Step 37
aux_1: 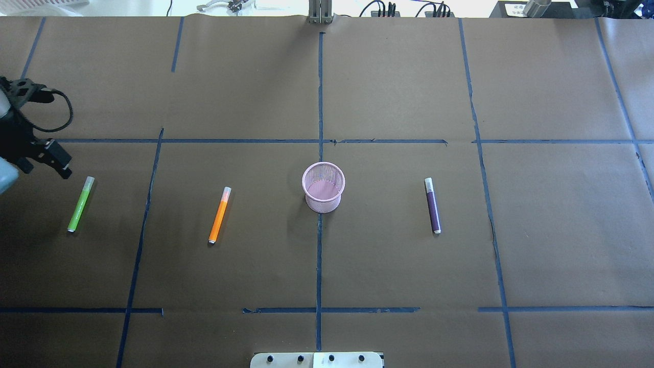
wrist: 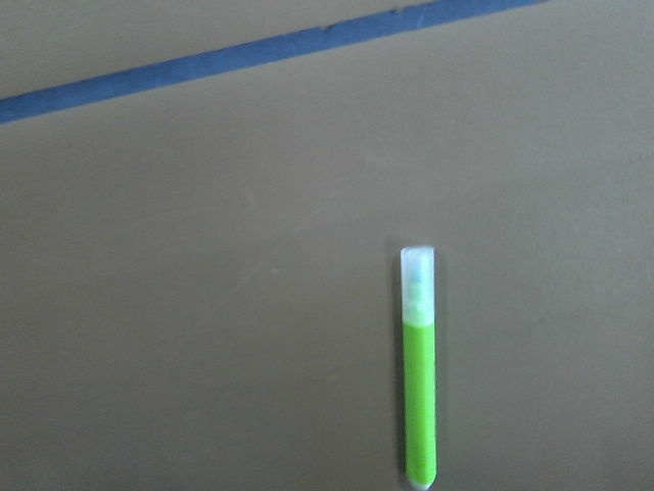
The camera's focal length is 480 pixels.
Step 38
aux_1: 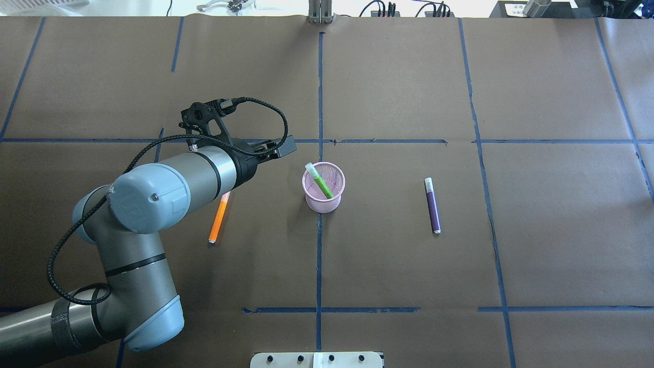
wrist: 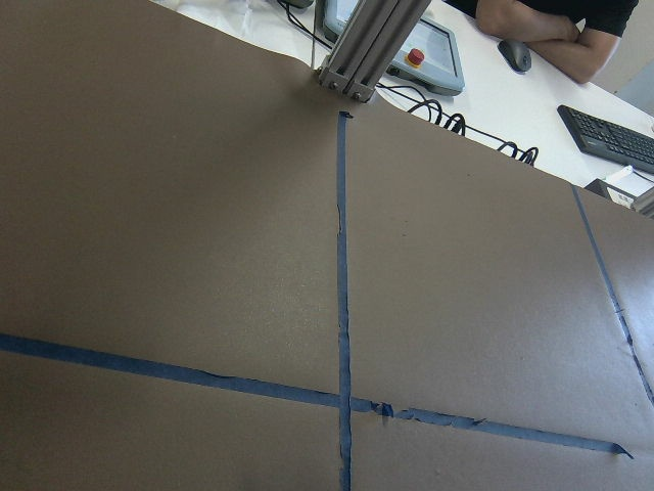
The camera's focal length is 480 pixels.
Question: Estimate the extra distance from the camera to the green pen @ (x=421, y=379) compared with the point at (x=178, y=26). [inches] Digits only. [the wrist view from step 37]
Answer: 1.7

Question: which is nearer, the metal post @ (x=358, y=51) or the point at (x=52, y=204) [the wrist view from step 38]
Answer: point at (x=52, y=204)

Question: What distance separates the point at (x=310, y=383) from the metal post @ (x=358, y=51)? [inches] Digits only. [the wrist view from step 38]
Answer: 14.4

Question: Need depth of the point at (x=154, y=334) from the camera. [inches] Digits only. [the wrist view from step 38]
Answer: 12.8

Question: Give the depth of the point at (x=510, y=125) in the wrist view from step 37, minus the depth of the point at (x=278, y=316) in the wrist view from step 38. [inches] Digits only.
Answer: -6.2

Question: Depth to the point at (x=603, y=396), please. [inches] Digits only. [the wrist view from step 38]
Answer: 19.7

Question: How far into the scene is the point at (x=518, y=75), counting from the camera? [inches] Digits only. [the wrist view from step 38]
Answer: 44.9

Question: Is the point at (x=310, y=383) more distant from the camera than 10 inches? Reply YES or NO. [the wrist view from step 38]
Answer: YES

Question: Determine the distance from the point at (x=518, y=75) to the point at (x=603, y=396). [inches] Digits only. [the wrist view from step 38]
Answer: 34.4

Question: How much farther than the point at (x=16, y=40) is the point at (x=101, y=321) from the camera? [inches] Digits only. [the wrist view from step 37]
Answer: 1.3

